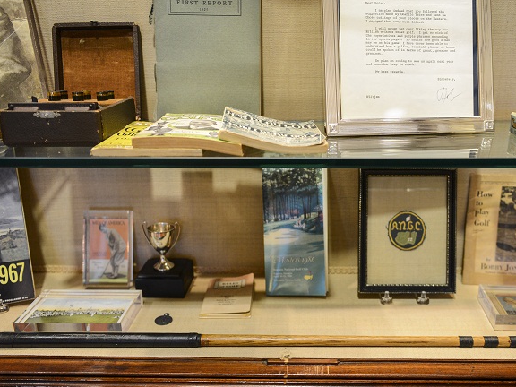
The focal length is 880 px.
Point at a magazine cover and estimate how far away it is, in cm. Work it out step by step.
Position in the image: (295, 231)
Edge pixels: (293, 168), (296, 295)
Size in the image = sqrt((296 - 293)^2 + (295 - 168)^2) = 127 px
Physical size ≈ 21.0 cm
Depth = focal length * physical size / size in the image = 880 * 21.0 / 127 = 145.5 cm
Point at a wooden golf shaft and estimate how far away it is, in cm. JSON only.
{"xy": [261, 341], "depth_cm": 135.7}
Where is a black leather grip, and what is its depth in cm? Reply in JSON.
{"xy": [94, 339], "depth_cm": 136.4}
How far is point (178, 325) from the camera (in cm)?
141.1
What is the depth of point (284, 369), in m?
1.312
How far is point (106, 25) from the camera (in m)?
1.396
